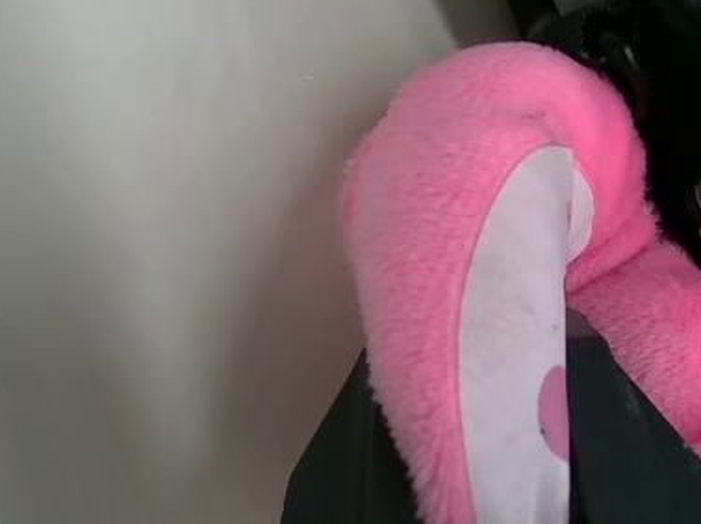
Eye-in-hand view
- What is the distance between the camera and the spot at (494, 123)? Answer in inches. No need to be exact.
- 3 inches
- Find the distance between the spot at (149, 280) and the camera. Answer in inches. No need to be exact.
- 4 inches
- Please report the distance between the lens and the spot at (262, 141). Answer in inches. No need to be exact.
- 4 inches
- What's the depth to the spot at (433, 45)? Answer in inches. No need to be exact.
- 5 inches
